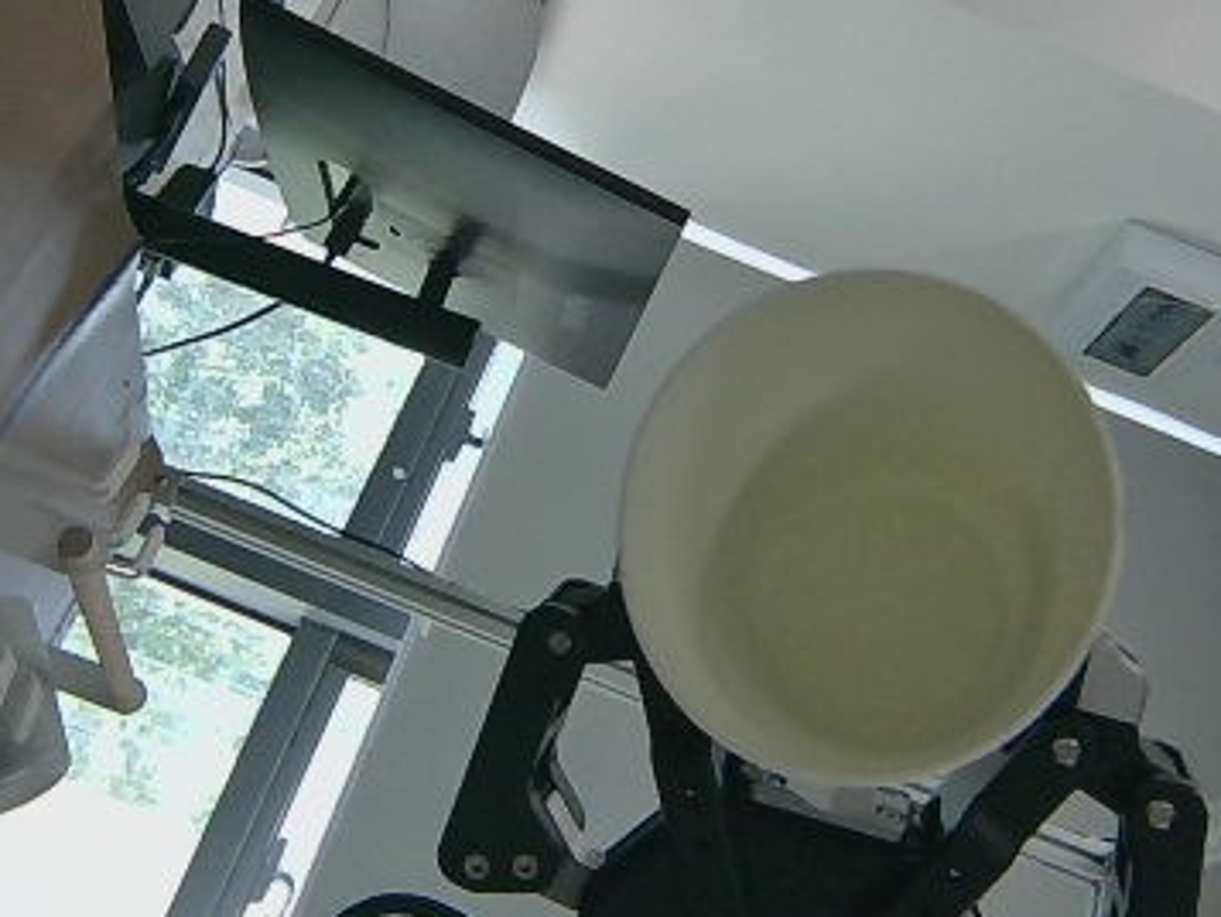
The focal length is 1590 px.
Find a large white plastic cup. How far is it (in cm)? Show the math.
Position in the image: (867, 497)
Edge pixels: (868, 272), (868, 785)
Size in the image = 785 − 272 = 513 px
Real size ≈ 8.5 cm
Distance from the camera = focal length × real size ÷ size in the image = 1590 × 8.5 ÷ 513 = 26.3 cm
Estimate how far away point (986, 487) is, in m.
0.280
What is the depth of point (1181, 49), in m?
2.337
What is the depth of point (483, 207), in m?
1.101
